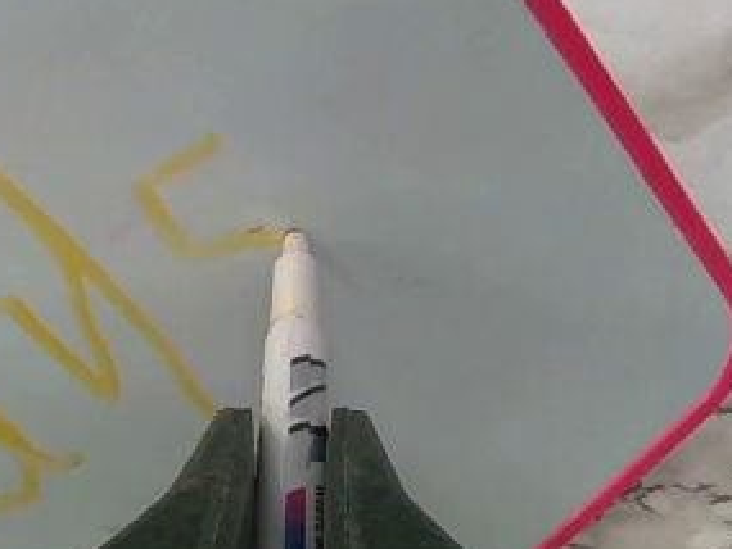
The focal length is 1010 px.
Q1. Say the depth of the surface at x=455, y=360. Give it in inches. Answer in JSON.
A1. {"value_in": 8.2}

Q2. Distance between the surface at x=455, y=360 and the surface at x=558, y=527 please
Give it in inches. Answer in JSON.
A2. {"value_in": 2.4}

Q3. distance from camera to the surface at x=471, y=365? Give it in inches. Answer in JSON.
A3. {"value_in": 8.3}

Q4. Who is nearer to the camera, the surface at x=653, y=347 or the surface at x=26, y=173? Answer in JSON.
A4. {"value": "surface at x=26, y=173"}

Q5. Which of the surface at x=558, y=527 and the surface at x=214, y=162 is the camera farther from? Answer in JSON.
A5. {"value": "surface at x=558, y=527"}

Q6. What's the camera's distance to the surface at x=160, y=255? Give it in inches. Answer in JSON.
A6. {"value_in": 6.9}

